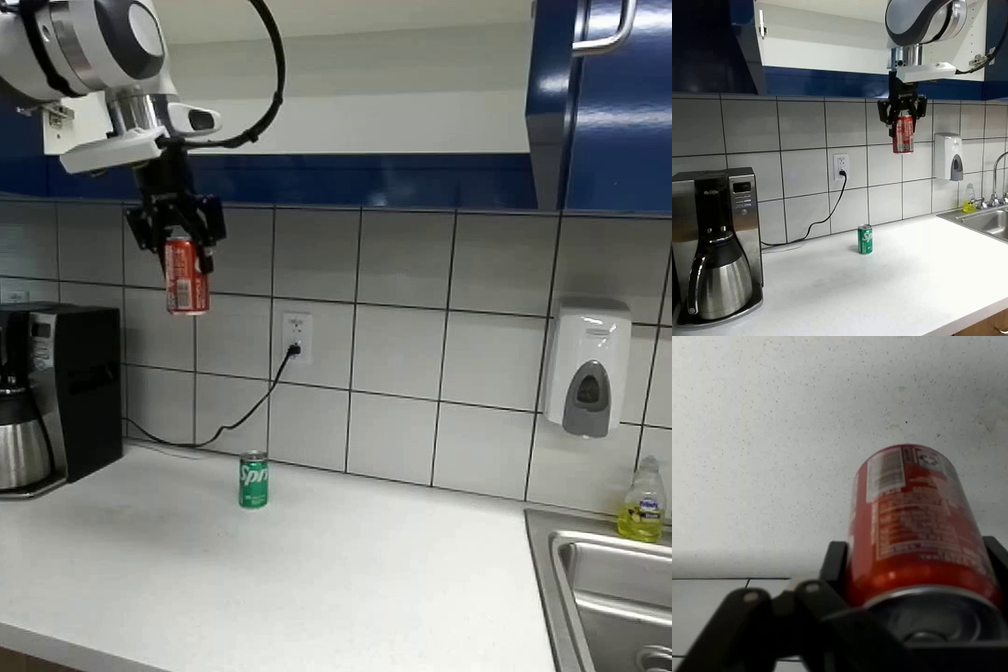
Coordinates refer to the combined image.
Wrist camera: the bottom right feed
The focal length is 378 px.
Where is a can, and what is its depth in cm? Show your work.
Location: (912, 512)
Endpoints: (849, 544), (983, 542)
Apparent size = √((983 − 849)² + (544 − 542)²) = 134 px
Physical size ≈ 5.1 cm
Depth = focal length × physical size ÷ apparent size = 378 × 5.1 ÷ 134 = 14.4 cm
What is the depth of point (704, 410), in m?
0.629
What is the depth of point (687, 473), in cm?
70.4
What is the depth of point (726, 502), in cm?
73.2
